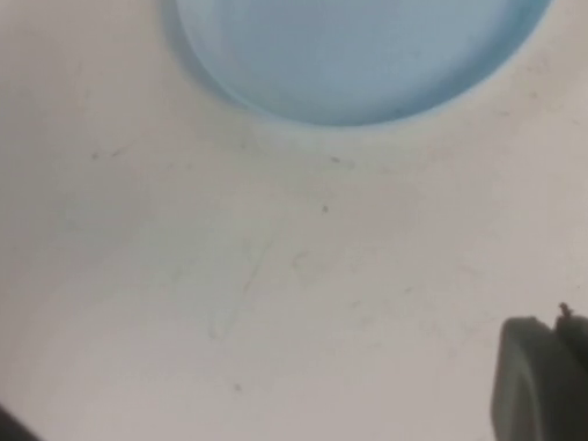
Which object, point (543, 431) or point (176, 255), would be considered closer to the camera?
point (543, 431)

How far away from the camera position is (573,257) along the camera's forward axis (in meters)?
0.31

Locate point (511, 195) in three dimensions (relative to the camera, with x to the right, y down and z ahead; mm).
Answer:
(97, -11, 318)

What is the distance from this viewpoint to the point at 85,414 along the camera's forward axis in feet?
1.07

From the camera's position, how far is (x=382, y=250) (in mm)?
321

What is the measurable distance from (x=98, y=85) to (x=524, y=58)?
21.5 centimetres

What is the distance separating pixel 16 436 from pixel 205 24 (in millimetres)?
224

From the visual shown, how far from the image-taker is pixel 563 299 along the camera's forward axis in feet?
0.99

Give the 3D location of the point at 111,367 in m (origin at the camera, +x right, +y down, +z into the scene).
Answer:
(-0.087, 0.070, 0.331)

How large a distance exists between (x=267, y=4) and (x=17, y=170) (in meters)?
0.16

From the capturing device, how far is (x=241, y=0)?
1.200ft

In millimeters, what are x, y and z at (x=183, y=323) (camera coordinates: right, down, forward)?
(-52, 49, 330)

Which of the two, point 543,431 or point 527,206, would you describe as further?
point 527,206

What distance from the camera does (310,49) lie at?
0.35 m

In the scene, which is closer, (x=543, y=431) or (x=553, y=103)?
(x=543, y=431)

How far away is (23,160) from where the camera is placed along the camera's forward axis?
370 millimetres

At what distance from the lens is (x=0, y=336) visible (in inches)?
13.63

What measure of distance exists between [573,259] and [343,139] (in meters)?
0.12

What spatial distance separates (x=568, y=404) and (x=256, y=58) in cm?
29.4

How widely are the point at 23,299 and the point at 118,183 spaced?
7.5 centimetres

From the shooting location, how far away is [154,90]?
366 millimetres
